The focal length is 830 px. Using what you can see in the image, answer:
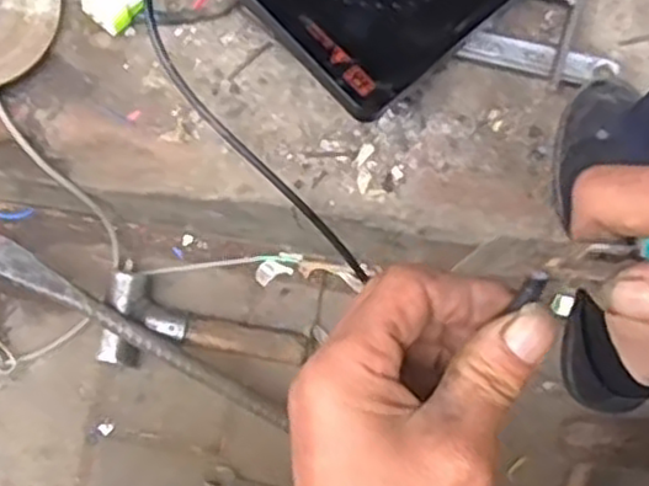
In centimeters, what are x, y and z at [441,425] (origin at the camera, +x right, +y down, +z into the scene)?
(3.8, 6.0, 27.6)

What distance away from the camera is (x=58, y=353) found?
2.610 ft

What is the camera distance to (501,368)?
287 mm

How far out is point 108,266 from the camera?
0.820 m

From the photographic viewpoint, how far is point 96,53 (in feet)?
2.305

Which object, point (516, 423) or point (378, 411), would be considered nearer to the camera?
point (378, 411)

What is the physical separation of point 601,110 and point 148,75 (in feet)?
1.223

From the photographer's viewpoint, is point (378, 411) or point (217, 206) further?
point (217, 206)

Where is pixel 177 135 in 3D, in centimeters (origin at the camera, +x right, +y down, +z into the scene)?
(-12.5, -9.0, 69.8)

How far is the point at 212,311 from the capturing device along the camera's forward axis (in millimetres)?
824

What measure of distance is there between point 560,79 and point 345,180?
0.203 m

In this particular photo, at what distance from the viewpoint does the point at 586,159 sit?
0.681 meters

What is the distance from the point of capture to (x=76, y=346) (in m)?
0.799

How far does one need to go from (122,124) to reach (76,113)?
4.0 cm

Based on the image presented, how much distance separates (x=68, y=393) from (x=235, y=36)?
37.5 cm

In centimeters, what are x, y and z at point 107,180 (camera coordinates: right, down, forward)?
(-19.5, -5.6, 73.5)

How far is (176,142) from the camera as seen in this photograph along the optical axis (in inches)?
27.49

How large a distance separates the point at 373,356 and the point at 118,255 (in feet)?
1.912

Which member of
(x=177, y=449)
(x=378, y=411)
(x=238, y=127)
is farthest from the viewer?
(x=177, y=449)

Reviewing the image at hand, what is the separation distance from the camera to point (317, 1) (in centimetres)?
63.3

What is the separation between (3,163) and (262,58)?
250mm

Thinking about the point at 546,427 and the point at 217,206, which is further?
the point at 546,427

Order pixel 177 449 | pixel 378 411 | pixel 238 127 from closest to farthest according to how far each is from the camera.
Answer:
pixel 378 411, pixel 238 127, pixel 177 449
